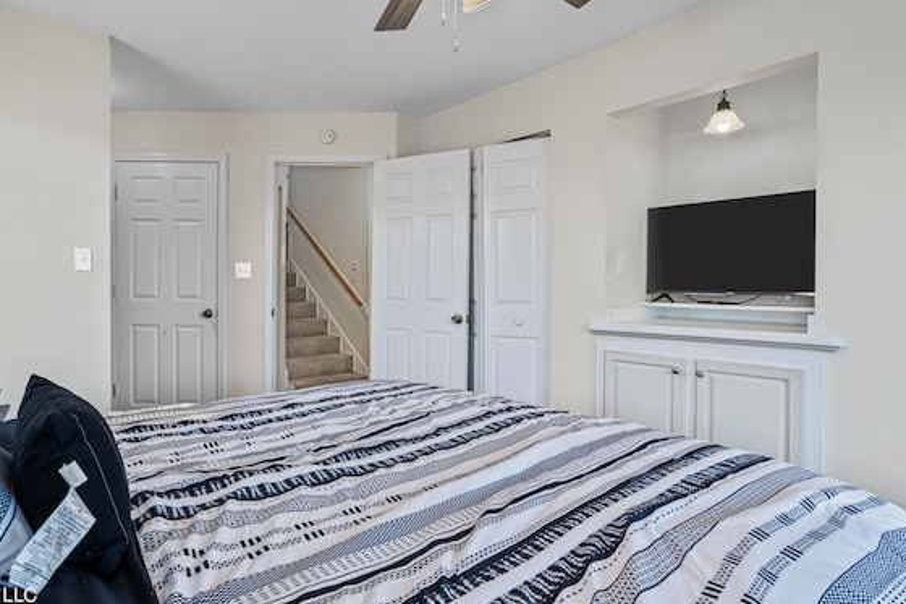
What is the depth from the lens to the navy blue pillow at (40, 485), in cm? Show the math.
Edges: (52, 381), (83, 569)
True size across the line of sight ≈ 30.2 cm
Apparent size = √((83 - 52)² + (569 - 381)²) = 191 px
Focal length ≈ 530 px
Distance from the camera = focal length · true size / apparent size = 530 · 30.2 / 191 = 83.8 cm
